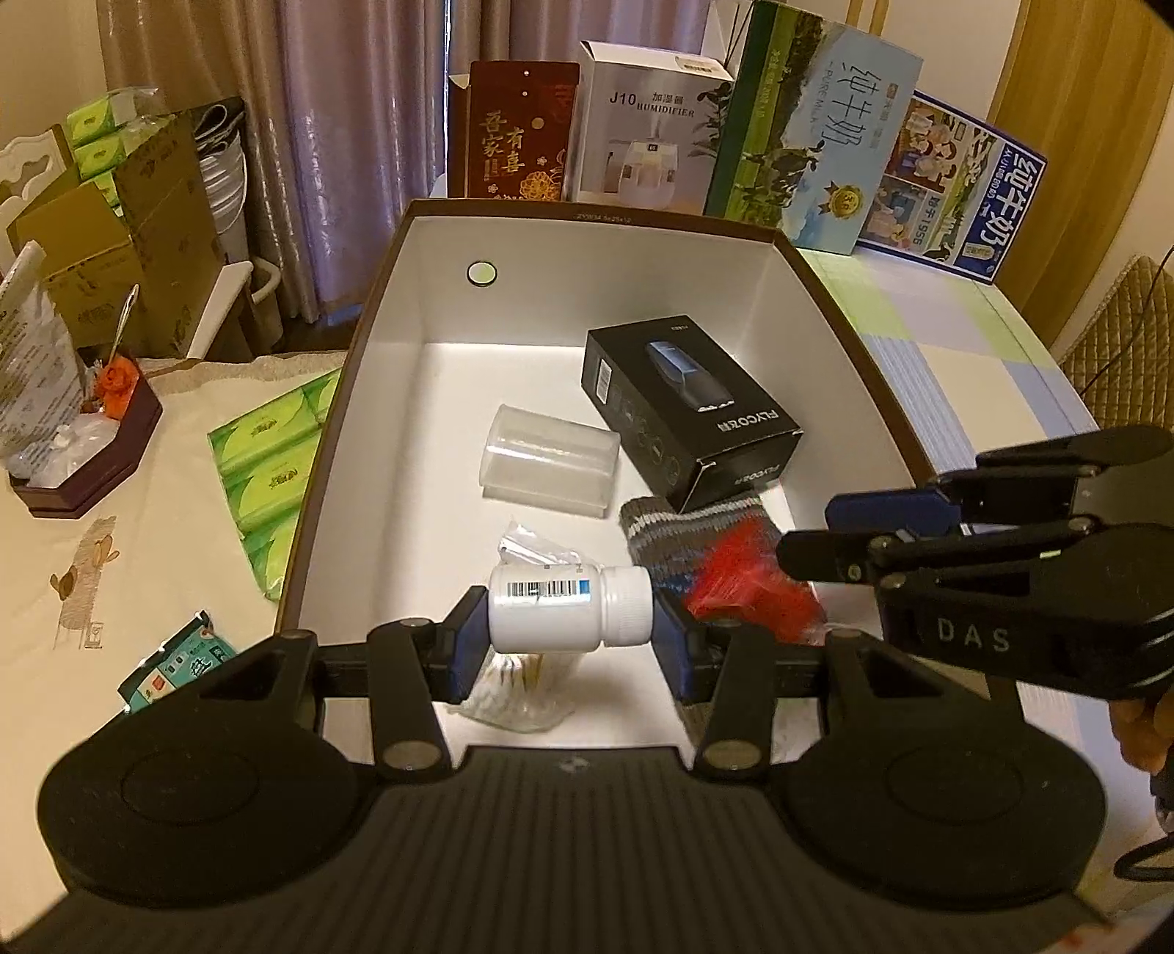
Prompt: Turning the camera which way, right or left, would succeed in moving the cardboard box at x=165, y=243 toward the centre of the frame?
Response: left

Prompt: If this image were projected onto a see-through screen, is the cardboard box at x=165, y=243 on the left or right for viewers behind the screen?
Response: right

